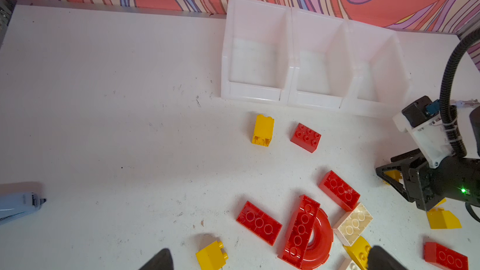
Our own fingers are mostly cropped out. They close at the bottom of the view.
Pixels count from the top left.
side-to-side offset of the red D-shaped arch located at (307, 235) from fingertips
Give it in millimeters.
right: 61 mm
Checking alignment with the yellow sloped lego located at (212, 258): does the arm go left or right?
left
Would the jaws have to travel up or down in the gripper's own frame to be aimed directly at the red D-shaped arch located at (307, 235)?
down
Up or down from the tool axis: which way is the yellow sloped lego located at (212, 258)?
down
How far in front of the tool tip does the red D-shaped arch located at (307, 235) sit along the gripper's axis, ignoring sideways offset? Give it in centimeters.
about 15.0 cm
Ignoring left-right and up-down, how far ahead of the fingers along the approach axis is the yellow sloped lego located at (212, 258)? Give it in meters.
about 0.108 m
